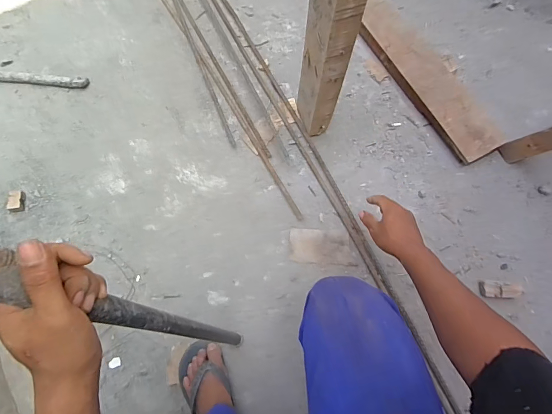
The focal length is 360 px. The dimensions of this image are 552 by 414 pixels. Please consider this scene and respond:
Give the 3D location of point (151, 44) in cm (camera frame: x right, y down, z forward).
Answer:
(-37.4, -48.7, 106.1)

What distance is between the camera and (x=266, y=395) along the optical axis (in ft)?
2.544

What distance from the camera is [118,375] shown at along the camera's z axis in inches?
31.63

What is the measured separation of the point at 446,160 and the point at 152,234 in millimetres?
778

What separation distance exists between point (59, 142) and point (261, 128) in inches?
22.27

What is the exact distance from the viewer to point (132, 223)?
2.983 ft

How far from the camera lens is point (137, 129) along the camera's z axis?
0.982 meters

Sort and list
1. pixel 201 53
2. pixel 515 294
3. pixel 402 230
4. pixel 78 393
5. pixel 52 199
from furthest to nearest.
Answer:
pixel 201 53 → pixel 52 199 → pixel 515 294 → pixel 402 230 → pixel 78 393

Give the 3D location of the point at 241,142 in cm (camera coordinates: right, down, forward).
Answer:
(-9.4, -17.4, 95.7)

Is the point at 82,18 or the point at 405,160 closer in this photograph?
the point at 405,160

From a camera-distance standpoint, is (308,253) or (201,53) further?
(201,53)

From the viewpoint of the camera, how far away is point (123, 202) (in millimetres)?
928

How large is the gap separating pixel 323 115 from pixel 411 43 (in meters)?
0.379

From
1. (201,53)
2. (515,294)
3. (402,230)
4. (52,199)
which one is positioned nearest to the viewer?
(402,230)

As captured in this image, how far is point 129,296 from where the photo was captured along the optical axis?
0.845 m

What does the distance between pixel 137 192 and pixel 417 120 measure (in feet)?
2.533

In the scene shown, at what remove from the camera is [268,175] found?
3.050ft

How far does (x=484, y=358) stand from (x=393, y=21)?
915 millimetres

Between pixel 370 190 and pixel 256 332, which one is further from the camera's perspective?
pixel 370 190

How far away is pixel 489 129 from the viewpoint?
89.7cm

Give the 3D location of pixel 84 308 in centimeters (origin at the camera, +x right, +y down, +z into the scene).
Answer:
(-16.3, 8.6, 30.0)

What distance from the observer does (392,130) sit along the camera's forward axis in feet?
3.161

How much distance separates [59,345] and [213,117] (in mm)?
800
